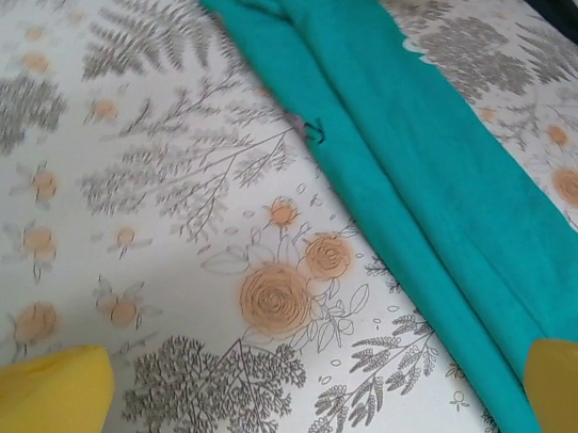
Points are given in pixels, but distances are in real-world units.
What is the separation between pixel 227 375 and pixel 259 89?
197mm

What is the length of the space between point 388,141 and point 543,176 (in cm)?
13.7

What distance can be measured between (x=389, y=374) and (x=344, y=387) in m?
0.026

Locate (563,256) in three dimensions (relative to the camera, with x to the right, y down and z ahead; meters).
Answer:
(0.186, 0.027, 0.270)

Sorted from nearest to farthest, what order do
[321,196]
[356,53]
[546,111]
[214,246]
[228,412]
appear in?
[228,412] < [214,246] < [321,196] < [356,53] < [546,111]

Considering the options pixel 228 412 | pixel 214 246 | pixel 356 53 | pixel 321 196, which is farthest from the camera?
pixel 356 53

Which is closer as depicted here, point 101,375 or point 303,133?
point 101,375

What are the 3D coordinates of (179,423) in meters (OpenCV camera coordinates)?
(-0.050, 0.095, 0.193)

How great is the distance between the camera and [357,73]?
31.0 centimetres

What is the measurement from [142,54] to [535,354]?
0.985 ft

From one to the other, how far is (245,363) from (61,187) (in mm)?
142

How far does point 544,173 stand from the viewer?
0.319 meters

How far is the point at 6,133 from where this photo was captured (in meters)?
0.248

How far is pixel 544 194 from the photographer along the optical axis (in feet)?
0.959

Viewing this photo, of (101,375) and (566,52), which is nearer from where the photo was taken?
(101,375)

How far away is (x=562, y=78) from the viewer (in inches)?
15.30

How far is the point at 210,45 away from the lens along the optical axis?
1.034 ft

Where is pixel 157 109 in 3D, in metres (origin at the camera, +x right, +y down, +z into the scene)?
(-0.087, -0.071, 0.277)

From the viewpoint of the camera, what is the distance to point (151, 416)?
193 mm

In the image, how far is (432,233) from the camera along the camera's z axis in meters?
0.260

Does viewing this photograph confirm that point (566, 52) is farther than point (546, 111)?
Yes

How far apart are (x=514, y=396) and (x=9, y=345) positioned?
25.6cm

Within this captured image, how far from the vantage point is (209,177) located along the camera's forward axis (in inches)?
10.21
